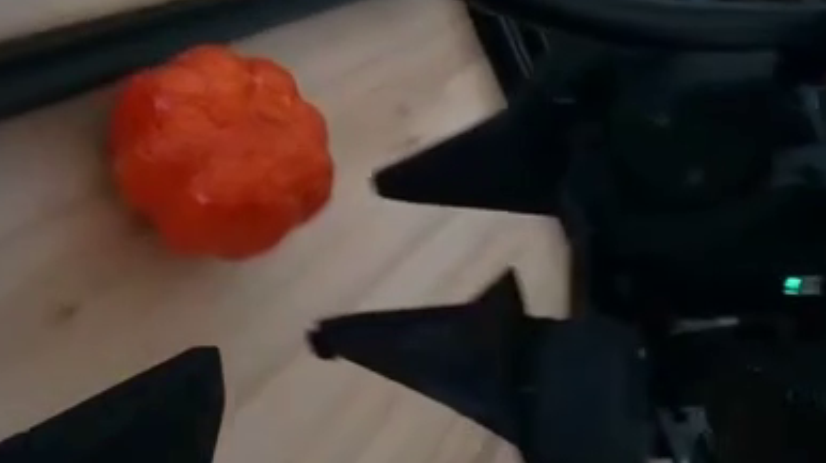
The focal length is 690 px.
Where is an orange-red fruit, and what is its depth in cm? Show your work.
Location: (223, 167)
Endpoints: (156, 68), (283, 237)
Size in pixels = √((283 - 156)² + (237 - 68)²) = 211 px
Physical size ≈ 6.9 cm
Distance = focal length × physical size / size in pixels = 690 × 6.9 / 211 = 22.6 cm
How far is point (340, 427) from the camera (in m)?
0.308
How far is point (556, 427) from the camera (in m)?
0.141
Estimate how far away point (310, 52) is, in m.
0.339
